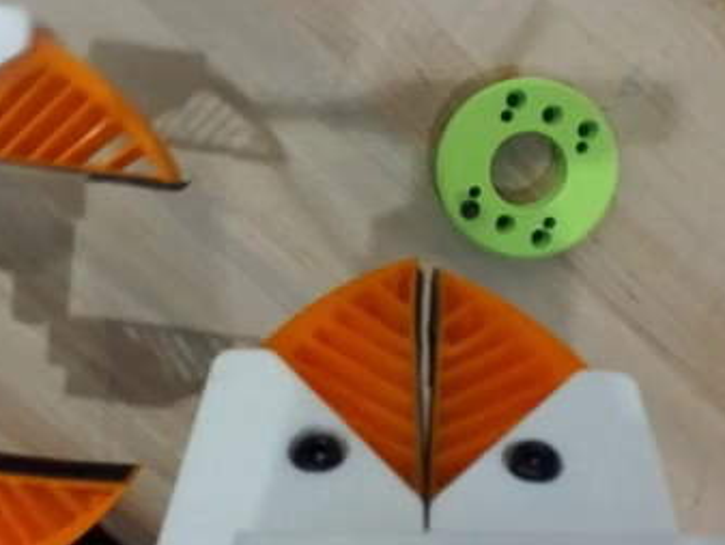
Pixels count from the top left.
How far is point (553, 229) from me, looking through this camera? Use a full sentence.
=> Looking through the camera, point (553, 229) is about 397 millimetres away.
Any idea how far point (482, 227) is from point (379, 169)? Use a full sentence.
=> distance from point (482, 227) to point (379, 169) is roughly 61 millimetres
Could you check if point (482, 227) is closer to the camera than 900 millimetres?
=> yes
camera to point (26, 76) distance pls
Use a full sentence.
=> From where the picture was taken, point (26, 76) is about 231 millimetres away.
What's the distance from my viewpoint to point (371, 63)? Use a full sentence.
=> Point (371, 63) lies at roughly 394 millimetres from the camera.
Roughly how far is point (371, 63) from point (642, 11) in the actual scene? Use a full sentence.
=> The distance of point (371, 63) from point (642, 11) is about 140 millimetres.
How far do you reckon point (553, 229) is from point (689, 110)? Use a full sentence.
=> Between point (553, 229) and point (689, 110), the distance is 95 millimetres.
